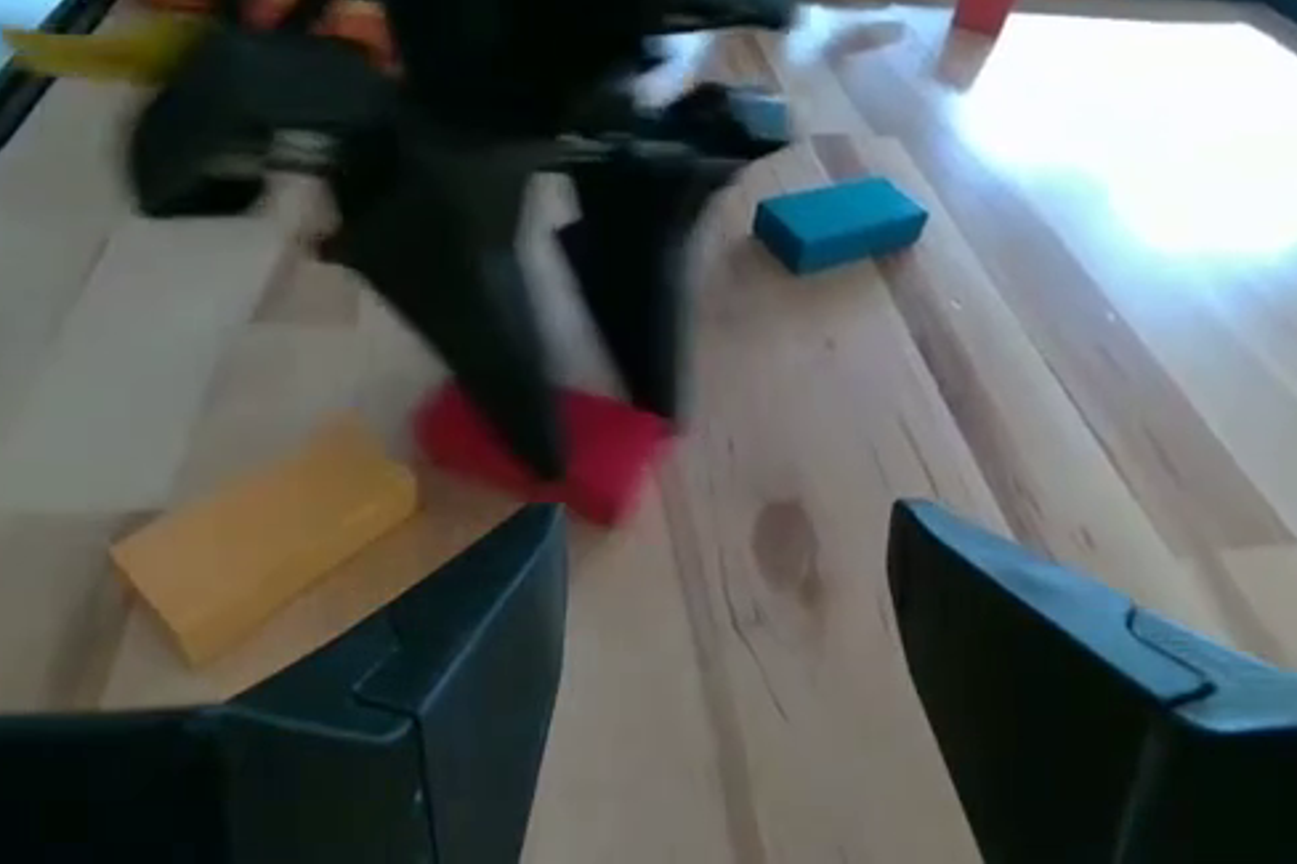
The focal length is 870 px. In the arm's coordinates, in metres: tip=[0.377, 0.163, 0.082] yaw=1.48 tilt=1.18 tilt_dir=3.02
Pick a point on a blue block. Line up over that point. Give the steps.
Blue block: pixel (838, 224)
Where the gripper would land: (671, 821)
Gap right in the image ≈ 0.059 m
Gap up in the image ≈ 0.200 m
Image right, in the arm's axes = (cos(yaw), sin(yaw)) = (cos(1.48), sin(1.48)) = (0.091, 0.996)
Image up, in the arm's axes = (-sin(yaw), cos(yaw)) = (-0.996, 0.091)
Move = gap right × image right + gap up × image up = 0.059 × (0.091, 0.996) + 0.200 × (-0.996, 0.091) = (-0.194, 0.077) m
New position = tip + move = (0.377, 0.163) + (-0.194, 0.077) = (0.183, 0.240) m
Distance to move = √((-0.194)² + 0.077²) = 0.209 m
Lined up before the move (within 0.02 m)? 0.209 ≥ 0.02, so no
